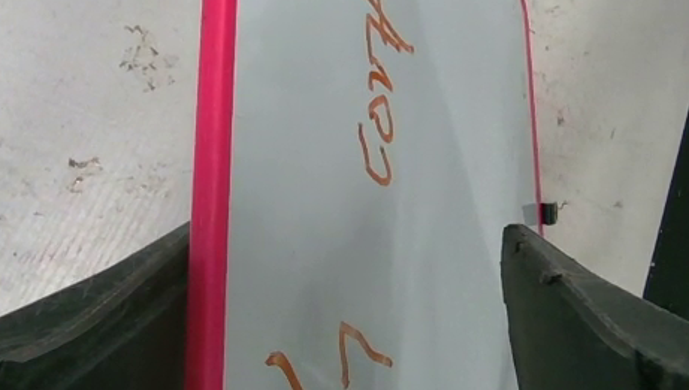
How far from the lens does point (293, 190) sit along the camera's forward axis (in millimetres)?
145

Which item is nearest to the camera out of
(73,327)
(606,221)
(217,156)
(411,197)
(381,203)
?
(73,327)

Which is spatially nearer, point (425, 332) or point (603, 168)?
point (425, 332)

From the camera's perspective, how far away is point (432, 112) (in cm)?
23.0

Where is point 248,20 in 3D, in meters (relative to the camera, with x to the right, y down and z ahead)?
(-0.020, -0.037, 0.137)

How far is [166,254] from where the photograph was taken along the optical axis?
0.119m

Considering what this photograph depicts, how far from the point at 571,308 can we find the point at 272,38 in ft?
0.290

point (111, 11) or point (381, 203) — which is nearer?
point (381, 203)

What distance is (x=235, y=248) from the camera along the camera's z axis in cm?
12.4

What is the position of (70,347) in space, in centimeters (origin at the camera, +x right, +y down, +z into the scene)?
(-3.3, 1.9, 8.2)

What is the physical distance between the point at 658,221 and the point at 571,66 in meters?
0.123

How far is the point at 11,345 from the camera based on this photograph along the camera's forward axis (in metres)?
0.080

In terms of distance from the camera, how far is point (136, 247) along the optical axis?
342 mm

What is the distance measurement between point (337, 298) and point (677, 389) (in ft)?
0.337

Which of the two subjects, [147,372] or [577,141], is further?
[577,141]

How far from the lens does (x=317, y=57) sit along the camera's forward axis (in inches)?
6.34

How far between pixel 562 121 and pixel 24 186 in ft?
1.063

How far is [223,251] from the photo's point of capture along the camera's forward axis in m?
0.122

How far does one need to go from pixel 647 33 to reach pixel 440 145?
0.308 meters

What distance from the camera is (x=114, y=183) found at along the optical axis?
13.50 inches

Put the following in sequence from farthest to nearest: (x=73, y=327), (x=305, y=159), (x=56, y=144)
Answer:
(x=56, y=144) → (x=305, y=159) → (x=73, y=327)

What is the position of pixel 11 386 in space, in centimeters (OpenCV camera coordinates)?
(-3.4, 2.0, 7.0)

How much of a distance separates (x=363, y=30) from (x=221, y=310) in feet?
0.326
